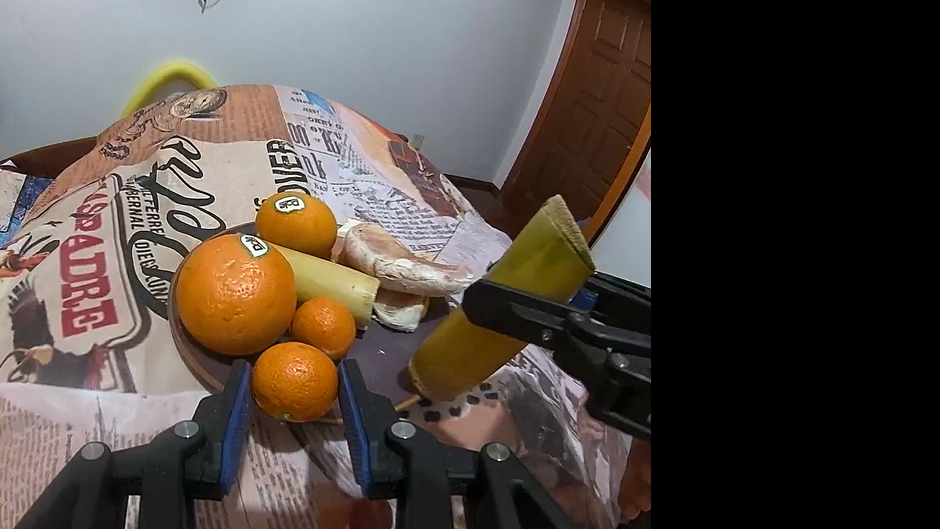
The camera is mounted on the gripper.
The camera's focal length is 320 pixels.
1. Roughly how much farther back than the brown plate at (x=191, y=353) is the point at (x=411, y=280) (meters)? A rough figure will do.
0.04 m
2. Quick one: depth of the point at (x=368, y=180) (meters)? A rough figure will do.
0.43 m
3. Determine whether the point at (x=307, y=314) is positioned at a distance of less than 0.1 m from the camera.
no
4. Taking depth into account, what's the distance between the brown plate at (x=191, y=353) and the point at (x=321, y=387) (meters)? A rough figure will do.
0.08 m
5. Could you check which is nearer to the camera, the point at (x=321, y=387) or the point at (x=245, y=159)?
the point at (x=321, y=387)
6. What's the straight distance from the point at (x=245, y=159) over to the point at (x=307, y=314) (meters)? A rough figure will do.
0.26 m
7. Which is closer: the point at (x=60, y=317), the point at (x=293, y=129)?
the point at (x=60, y=317)
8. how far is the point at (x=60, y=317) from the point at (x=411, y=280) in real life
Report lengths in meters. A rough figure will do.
0.23 m
